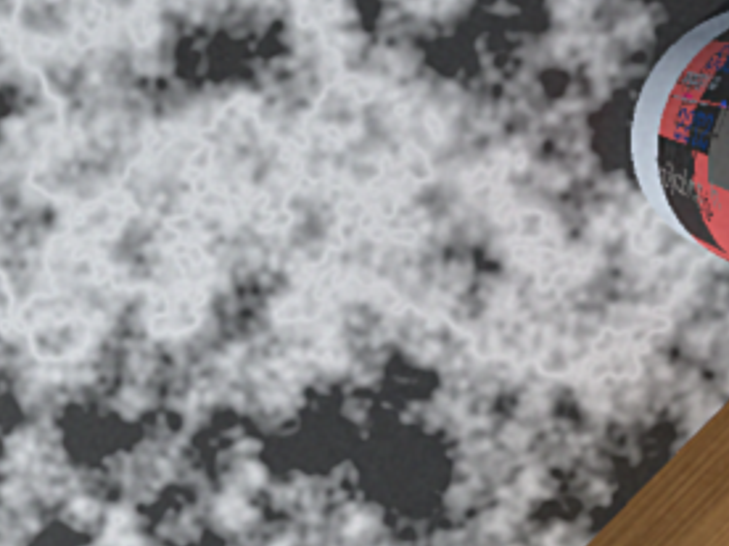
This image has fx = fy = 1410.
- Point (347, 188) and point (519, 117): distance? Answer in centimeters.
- 3.4 centimeters
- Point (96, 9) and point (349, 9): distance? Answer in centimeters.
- 4.6 centimeters
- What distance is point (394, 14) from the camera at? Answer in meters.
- 0.257 meters
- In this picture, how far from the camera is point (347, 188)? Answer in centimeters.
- 26.2 centimeters
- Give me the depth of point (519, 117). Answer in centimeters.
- 26.3 centimeters
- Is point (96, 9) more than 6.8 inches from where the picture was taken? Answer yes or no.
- yes
